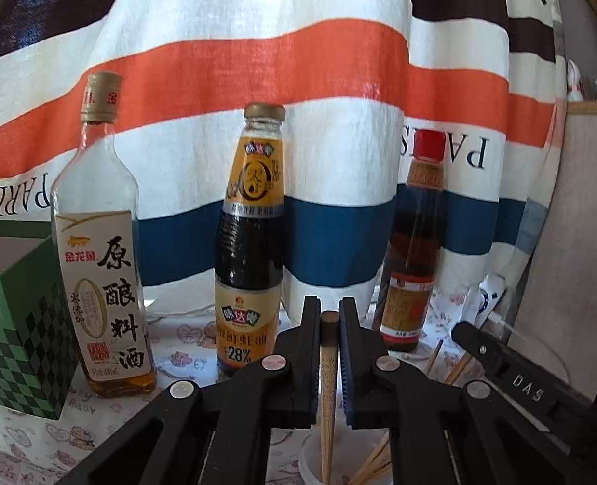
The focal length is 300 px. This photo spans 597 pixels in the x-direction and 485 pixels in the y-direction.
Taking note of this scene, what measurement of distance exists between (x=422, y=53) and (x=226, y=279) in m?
0.320

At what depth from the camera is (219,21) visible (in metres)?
0.189

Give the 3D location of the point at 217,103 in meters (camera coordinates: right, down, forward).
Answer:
(-0.069, -0.113, 0.219)

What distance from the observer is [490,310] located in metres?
0.336

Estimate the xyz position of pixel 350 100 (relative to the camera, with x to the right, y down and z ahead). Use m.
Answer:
(0.035, -0.098, 0.186)

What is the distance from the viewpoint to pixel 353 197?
20.9cm

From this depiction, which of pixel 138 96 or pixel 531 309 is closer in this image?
pixel 138 96

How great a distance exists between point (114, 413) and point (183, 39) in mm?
314

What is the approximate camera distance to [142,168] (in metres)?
0.212

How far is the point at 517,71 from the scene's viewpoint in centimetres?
25.1

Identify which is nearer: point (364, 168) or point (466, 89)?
point (364, 168)

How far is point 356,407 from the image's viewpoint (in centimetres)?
6.6

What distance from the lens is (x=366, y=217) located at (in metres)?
0.217

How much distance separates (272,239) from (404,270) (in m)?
0.156

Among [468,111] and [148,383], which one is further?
[468,111]

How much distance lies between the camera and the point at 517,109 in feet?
0.872

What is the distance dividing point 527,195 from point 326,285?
0.958ft

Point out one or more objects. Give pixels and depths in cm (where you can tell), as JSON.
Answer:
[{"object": "white cup", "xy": [312, 480], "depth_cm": 19.7}, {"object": "upright chopstick", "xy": [327, 394]}]
